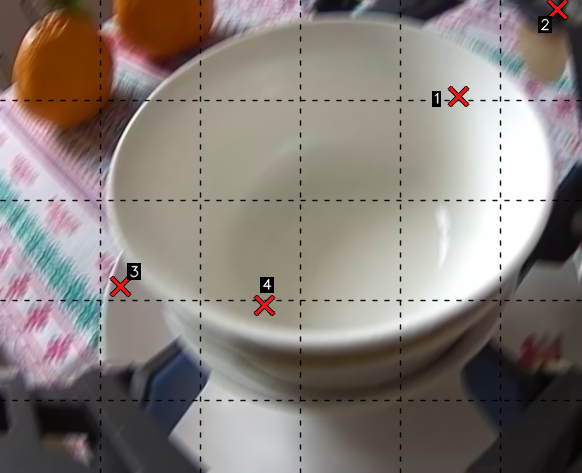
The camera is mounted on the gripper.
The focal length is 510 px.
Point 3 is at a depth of 20.9 cm.
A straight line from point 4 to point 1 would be 8.2 cm long.
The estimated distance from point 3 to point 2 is 19.6 cm.
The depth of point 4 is 14.0 cm.
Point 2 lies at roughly 12.5 cm from the camera.
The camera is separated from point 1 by 13.7 cm.
